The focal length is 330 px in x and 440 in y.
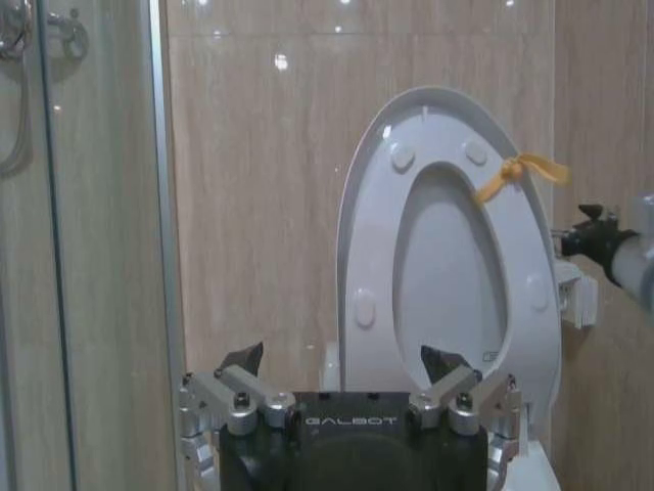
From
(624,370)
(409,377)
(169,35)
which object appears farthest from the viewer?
(169,35)

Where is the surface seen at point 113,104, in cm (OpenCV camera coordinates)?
(-53.2, -27.0, 82.0)

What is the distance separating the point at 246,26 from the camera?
0.877m

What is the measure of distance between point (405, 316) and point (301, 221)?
1.231 ft

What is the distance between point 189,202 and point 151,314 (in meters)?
0.233

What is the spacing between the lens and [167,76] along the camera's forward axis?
0.852m

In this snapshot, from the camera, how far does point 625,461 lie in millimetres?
767

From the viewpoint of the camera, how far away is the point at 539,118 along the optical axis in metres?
0.936

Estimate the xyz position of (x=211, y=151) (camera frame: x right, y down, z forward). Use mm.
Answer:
(-314, -195, 880)

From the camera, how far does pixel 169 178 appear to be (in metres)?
0.849

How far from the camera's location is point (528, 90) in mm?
929

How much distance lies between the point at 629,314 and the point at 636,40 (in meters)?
0.447

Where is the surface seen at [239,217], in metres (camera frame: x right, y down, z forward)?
(-0.241, -0.067, 0.890)

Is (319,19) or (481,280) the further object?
(319,19)

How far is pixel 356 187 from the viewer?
0.611 metres

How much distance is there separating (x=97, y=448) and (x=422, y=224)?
723 mm

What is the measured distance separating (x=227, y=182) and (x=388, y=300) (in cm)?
52.4

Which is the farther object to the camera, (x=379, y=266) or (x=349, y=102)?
(x=349, y=102)

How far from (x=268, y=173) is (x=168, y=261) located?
308 mm

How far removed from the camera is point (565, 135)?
901 mm

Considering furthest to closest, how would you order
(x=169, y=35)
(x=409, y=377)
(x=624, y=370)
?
(x=169, y=35)
(x=624, y=370)
(x=409, y=377)

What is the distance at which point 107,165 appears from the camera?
2.663 ft
